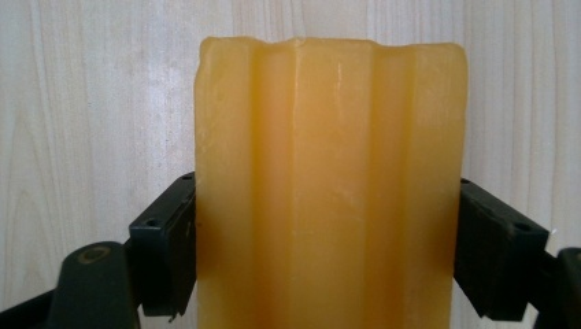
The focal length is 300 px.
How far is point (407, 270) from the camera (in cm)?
7.7
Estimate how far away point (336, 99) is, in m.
0.072
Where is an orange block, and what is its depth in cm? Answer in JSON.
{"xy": [329, 178], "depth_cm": 7.3}
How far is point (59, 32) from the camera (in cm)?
16.2
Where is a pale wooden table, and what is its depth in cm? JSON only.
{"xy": [103, 103], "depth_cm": 16.4}
